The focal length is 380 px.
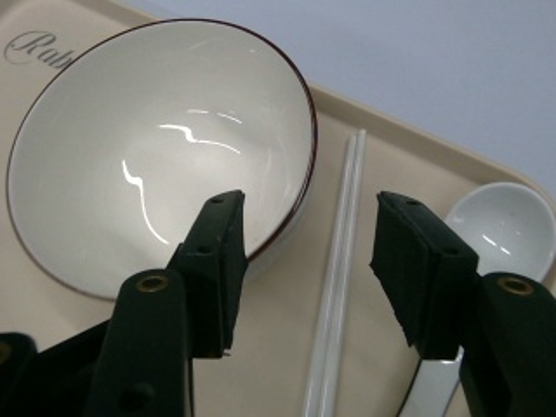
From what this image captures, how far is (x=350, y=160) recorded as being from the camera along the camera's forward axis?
0.193 metres

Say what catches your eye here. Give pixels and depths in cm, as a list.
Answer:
- glazed spoon (506,228): 15.6 cm

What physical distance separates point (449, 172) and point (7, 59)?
0.287 meters

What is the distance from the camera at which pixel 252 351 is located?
16.8 centimetres

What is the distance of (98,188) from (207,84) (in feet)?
0.228

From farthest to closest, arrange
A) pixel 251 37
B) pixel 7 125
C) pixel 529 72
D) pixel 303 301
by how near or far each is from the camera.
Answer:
1. pixel 7 125
2. pixel 529 72
3. pixel 303 301
4. pixel 251 37

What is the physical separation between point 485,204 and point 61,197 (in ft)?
0.589

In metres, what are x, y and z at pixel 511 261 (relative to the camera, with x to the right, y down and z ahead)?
(0.096, 0.022, 0.154)

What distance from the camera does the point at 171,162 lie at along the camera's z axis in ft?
0.608

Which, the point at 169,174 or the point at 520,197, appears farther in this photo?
the point at 169,174

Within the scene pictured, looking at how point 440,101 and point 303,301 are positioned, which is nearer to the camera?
point 303,301

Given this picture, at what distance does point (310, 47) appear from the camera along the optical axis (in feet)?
0.737

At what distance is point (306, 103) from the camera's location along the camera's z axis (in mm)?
137

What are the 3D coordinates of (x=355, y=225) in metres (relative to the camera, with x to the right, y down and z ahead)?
(0.037, 0.008, 0.182)

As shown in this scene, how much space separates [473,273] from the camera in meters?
0.073

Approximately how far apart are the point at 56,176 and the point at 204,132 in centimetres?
6.7

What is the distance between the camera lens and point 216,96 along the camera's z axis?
0.174 m

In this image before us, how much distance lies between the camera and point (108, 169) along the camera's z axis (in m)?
0.177
